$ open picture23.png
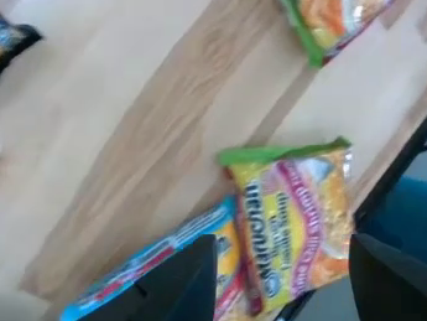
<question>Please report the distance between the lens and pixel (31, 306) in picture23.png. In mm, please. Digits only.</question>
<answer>288</answer>
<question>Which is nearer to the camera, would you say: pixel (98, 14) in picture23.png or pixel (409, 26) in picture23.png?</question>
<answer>pixel (98, 14) in picture23.png</answer>
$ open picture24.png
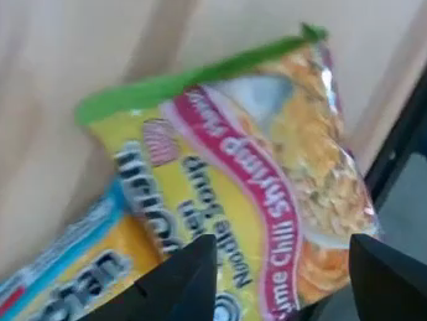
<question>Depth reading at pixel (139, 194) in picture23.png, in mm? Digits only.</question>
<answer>301</answer>
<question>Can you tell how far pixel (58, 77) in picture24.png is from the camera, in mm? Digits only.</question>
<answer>172</answer>
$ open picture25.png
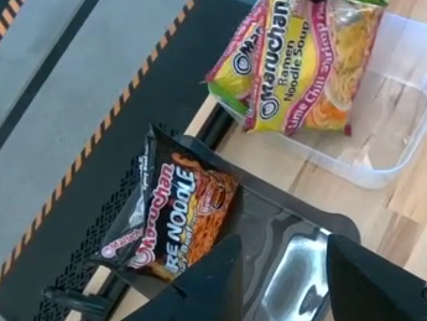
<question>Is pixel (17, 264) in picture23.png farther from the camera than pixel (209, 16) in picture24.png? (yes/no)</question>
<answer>Yes.</answer>
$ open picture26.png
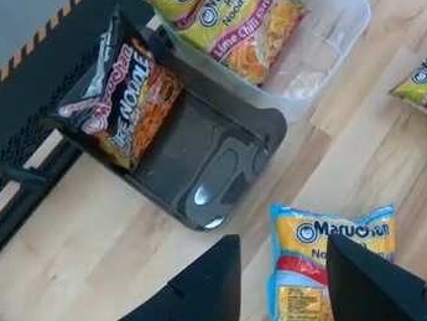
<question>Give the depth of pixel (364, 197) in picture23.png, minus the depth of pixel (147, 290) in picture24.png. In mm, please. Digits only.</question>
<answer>323</answer>
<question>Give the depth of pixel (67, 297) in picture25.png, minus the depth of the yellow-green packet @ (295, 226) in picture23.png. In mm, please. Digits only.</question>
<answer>97</answer>
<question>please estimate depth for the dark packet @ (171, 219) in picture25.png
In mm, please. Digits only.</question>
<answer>351</answer>
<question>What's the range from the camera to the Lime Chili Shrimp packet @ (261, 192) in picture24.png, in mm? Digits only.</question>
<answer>165</answer>
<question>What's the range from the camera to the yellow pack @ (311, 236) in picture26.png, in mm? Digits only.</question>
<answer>375</answer>
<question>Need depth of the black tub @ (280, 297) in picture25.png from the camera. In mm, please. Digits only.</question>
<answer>373</answer>
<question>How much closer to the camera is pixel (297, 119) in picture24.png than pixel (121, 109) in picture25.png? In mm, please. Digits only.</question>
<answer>1378</answer>
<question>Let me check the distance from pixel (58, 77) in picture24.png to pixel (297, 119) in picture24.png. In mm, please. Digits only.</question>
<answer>100</answer>
